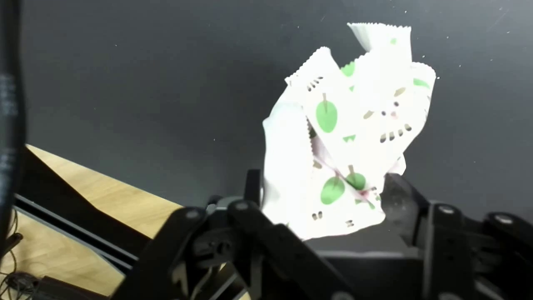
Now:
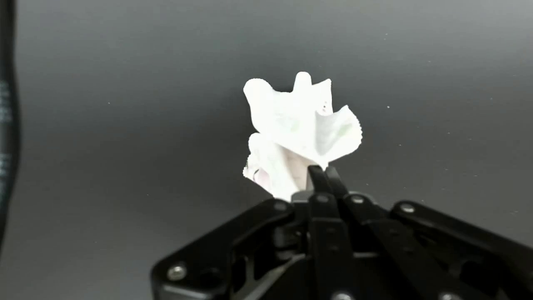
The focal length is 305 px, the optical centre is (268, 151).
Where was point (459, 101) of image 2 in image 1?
out of view
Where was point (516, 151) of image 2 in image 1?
out of view
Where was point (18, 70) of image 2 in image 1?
out of view
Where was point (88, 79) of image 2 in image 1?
out of view
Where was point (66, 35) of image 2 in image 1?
out of view
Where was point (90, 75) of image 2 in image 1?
out of view
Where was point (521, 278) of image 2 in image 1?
on the gripper
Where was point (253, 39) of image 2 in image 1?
out of view
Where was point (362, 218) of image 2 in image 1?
on the gripper
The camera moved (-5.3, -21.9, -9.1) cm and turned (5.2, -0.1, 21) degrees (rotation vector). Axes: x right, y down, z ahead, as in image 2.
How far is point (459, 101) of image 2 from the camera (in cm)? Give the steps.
In image 1: out of view, so can't triangulate
Depth ~ 42.0 cm
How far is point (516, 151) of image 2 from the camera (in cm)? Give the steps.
In image 1: out of view, so can't triangulate
Depth ~ 45.4 cm
